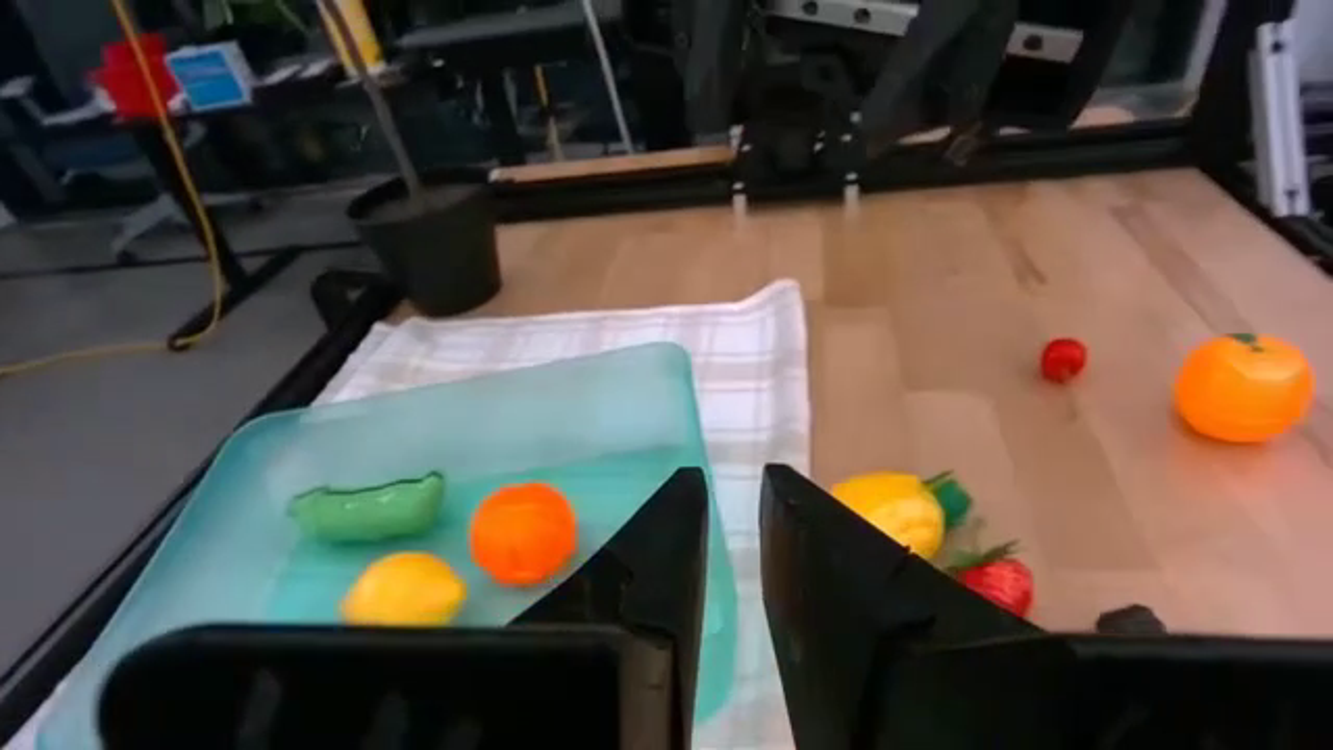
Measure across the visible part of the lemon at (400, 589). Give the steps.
Actual size ≈ 5.3 cm
Opposite edges: (350, 589), (467, 589)
Apparent size = 467 - 350 = 117 px
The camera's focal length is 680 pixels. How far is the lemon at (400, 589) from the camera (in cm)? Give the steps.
Distance = focal length · actual size / apparent size = 680 · 5.3 / 117 = 30.8 cm
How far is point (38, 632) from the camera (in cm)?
34.6
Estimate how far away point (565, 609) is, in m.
0.063
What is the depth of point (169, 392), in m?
2.191
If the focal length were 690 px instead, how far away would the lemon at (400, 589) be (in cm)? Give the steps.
Distance = focal length · actual size / apparent size = 690 · 5.3 / 117 = 31.3 cm
